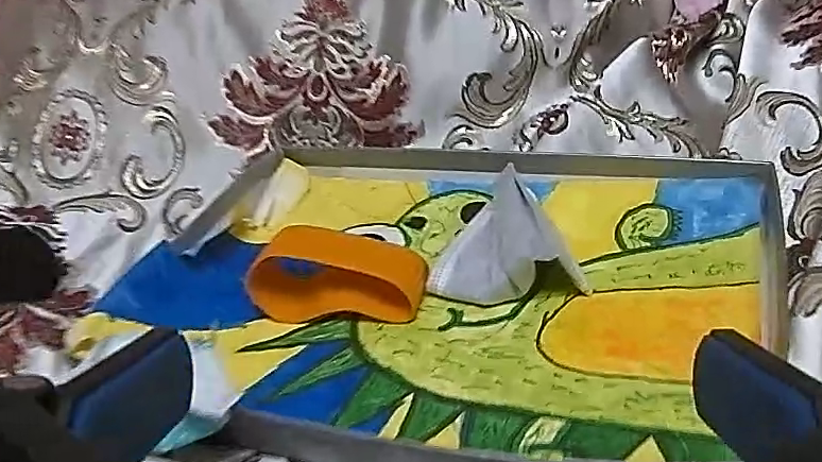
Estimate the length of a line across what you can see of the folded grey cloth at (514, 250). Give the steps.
Physical size ≈ 7.3 cm
Edge pixels: (448, 298), (554, 223)
Apparent size = √((554 - 448)² + (298 - 223)²) = 130 px
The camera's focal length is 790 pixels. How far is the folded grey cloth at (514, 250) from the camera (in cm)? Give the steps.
Depth = focal length · physical size / apparent size = 790 · 7.3 / 130 = 44.4 cm
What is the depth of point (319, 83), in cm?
62.3
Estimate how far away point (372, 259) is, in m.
0.435
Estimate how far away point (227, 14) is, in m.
0.637
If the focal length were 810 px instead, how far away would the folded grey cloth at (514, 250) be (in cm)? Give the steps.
Depth = focal length · physical size / apparent size = 810 · 7.3 / 130 = 45.5 cm
